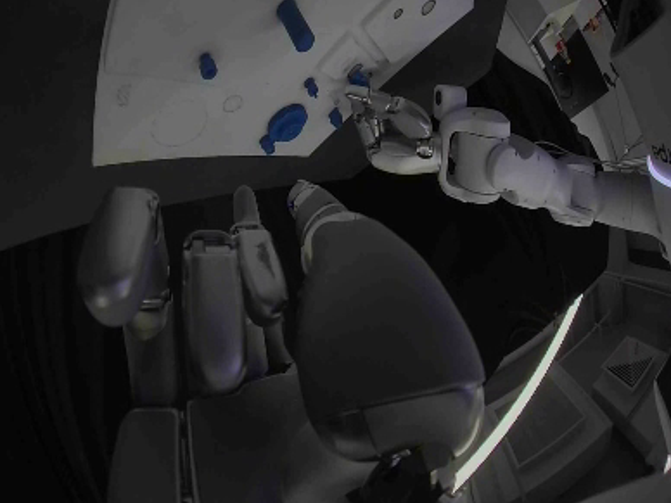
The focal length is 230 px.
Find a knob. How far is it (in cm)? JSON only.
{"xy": [282, 130], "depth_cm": 31.6}
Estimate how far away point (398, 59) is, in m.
0.301
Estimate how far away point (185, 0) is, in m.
0.108
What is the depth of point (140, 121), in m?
0.182
